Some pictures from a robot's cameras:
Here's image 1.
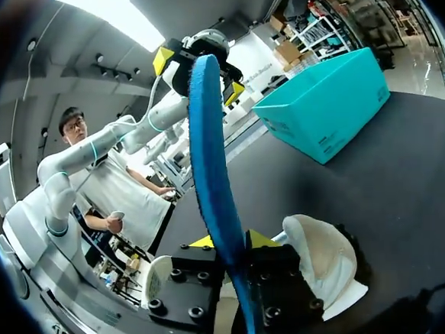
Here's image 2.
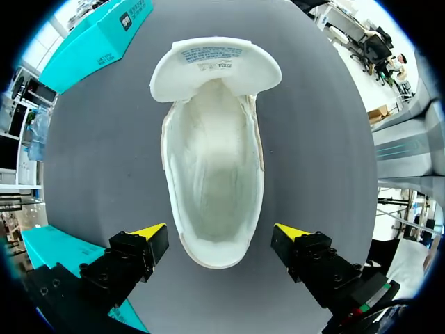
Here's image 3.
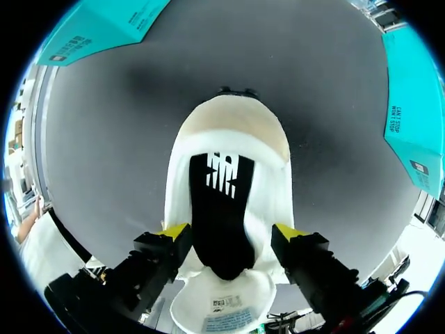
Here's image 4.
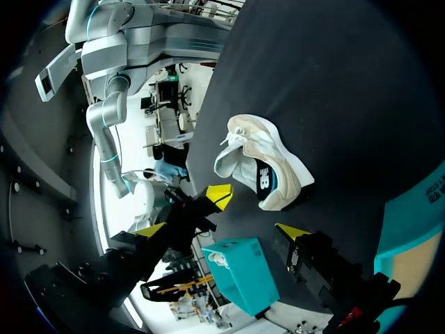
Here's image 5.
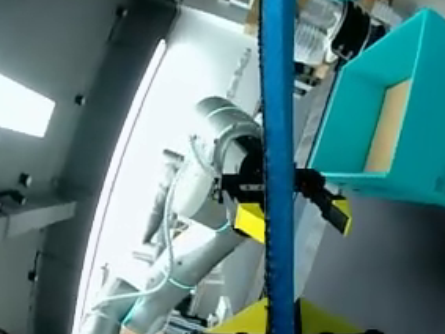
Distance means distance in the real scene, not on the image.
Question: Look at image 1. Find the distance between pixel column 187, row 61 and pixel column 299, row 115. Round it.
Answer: Approximately 20 cm.

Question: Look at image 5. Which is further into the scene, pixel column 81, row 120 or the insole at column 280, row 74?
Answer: Pixel column 81, row 120.

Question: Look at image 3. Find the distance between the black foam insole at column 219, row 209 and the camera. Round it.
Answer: Approximately 15 cm.

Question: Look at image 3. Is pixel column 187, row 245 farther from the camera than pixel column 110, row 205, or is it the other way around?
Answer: Pixel column 110, row 205.

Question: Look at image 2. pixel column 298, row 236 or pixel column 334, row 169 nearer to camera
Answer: Pixel column 298, row 236.

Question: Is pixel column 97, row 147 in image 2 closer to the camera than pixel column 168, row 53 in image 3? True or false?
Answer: False.

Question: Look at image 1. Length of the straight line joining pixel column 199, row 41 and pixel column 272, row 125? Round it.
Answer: Approximately 35 cm.

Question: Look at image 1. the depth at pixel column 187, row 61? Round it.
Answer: Approximately 21 cm.

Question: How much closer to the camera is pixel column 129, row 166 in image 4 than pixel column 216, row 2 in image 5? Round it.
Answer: 165 cm.

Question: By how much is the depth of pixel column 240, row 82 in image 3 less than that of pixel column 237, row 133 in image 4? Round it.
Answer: 18 cm.

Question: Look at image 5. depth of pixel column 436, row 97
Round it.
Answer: Approximately 41 cm.

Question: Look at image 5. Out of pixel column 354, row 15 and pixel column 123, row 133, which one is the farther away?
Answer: Pixel column 123, row 133.

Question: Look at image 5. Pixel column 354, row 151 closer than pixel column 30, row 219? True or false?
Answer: True.

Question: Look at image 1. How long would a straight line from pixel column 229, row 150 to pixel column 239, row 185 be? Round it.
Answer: Approximately 72 cm.

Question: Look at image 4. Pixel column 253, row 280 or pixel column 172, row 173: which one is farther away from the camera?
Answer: Pixel column 172, row 173.

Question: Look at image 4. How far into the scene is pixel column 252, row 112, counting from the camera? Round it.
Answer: Approximately 39 cm.

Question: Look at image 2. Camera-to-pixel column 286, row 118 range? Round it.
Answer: Approximately 22 cm.

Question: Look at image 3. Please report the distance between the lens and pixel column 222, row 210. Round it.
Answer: Approximately 15 cm.

